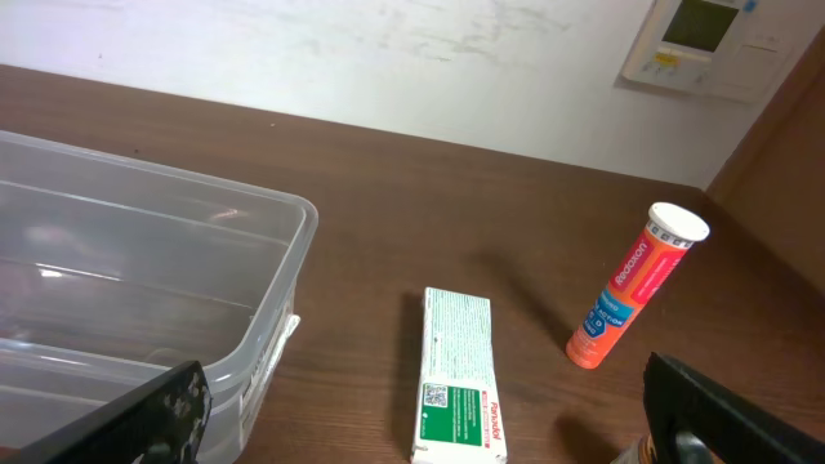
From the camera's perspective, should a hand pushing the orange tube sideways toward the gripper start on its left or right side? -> right
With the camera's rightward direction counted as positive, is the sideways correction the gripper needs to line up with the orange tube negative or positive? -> positive
